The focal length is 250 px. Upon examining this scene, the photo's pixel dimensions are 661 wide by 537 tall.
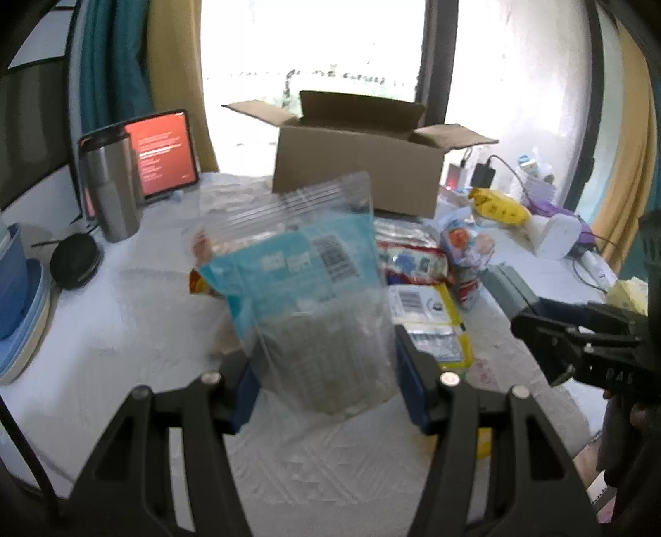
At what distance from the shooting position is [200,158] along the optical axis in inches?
18.25

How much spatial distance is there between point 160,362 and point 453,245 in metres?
0.31

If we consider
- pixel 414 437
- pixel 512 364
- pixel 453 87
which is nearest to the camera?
pixel 414 437

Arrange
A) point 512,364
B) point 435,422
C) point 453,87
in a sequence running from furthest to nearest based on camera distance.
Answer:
point 453,87, point 512,364, point 435,422

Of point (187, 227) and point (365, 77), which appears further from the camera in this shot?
point (365, 77)

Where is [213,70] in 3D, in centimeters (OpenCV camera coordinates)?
(-84.3, -144.7, 128.8)

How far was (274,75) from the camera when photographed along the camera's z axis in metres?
1.40

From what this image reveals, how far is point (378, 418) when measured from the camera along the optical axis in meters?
0.16

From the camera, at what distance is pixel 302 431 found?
14.5 cm

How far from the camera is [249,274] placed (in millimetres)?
80

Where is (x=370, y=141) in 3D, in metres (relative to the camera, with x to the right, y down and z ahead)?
(0.062, -0.186, 0.337)

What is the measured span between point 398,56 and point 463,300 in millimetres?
1579

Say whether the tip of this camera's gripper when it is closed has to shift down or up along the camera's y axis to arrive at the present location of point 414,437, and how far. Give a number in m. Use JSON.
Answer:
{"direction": "down", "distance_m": 0.088}

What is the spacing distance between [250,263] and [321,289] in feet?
0.08

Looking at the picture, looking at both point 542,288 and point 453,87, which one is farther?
point 453,87

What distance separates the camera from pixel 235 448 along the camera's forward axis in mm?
128

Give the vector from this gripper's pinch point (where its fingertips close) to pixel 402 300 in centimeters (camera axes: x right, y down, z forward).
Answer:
(6.1, -0.7, 7.0)

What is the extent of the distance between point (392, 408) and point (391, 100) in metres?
0.51

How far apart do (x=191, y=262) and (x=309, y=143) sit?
0.23 m

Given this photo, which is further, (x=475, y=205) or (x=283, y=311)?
(x=475, y=205)

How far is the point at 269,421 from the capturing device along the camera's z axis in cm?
14.9

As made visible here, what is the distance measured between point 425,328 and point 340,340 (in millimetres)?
118

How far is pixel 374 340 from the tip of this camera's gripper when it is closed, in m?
0.05

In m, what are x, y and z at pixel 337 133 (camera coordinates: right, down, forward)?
(0.014, -0.196, 0.335)

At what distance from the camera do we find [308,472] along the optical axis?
12.2 cm

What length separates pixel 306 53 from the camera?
50.97 inches

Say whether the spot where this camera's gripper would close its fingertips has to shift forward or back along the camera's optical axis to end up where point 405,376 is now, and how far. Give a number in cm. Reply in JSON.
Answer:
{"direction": "back", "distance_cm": 4.5}
